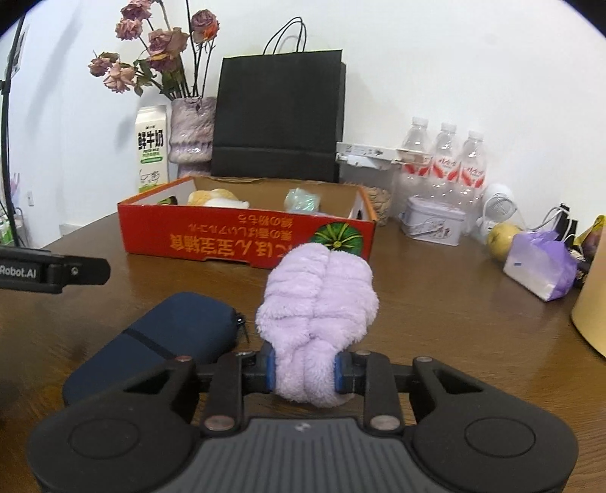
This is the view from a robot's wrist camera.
Input: the depth at point (64, 211)?
1: 43.6 centimeters 2: 184.0 centimeters 3: 89.6 centimeters
Output: 3
Input: Give me the depth of point (289, 369).
1: 11.3 centimeters 2: 5.6 centimeters 3: 3.9 centimeters 4: 7.9 centimeters
Output: 1
Input: From where this photo was taken, how far away is point (91, 306)?
1: 23.0 centimeters 2: 14.6 centimeters
Output: 1
Input: How far is point (205, 261) from me, looking through this camera?
1: 112.4 centimeters 2: 205.4 centimeters 3: 61.5 centimeters 4: 33.7 centimeters
Output: 4
Input: Check whether point (391, 306) lies at a greater depth than point (289, 157).
1: Yes 2: No
Output: 2
Input: What's the depth to point (363, 211)?
1: 20.6 centimeters 2: 37.6 centimeters
Output: 2
Input: How far apart are point (289, 157) and point (289, 369) in real space, point to point?
1: 46.1 centimeters 2: 90.7 centimeters
Output: 1
